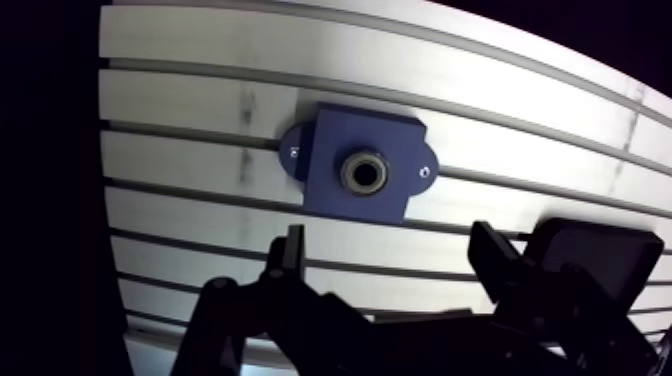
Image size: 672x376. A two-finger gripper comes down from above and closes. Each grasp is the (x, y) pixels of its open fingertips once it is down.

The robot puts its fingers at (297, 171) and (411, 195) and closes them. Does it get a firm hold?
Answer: Yes

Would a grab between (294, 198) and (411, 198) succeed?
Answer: Yes

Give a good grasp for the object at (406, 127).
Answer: [[299, 150], [419, 169]]

